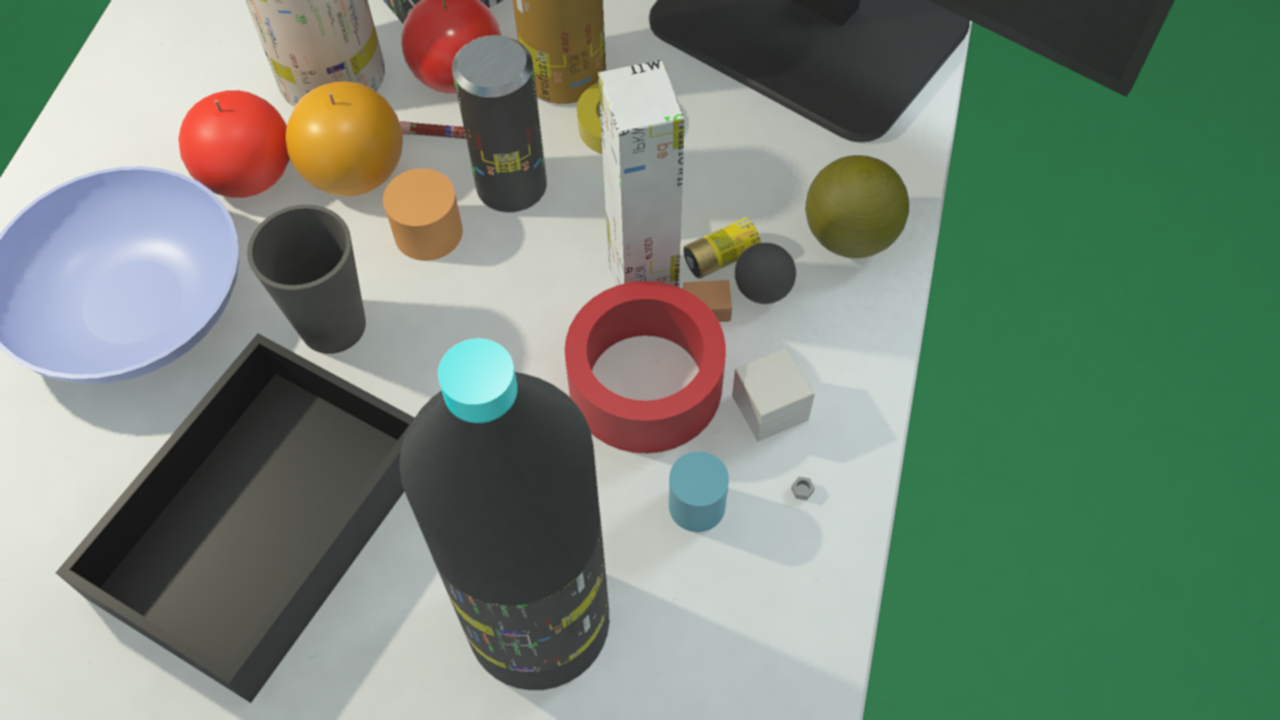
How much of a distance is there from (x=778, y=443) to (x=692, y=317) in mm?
101

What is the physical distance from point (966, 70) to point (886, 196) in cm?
143.8

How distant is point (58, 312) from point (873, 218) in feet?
1.86

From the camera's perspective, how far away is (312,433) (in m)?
0.83

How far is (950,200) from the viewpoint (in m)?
2.03

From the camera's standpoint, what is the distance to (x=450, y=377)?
497mm

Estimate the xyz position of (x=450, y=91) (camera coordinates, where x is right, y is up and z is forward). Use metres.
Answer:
(-0.145, 0.205, 0.955)

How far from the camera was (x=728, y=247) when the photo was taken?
0.88 metres

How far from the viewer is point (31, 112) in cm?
214.2

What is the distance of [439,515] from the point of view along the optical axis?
0.54 metres

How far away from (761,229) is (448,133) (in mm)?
249

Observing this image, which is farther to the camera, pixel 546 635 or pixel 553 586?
pixel 546 635

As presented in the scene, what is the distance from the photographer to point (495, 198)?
0.90m

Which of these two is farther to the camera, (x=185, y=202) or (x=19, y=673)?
(x=185, y=202)

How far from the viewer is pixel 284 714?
741 mm

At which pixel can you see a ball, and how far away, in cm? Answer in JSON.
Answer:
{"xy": [857, 206], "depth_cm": 84.2}

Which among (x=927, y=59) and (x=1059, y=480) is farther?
(x=1059, y=480)

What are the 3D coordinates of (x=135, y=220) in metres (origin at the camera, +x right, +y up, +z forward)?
(-0.364, 0.101, 0.904)
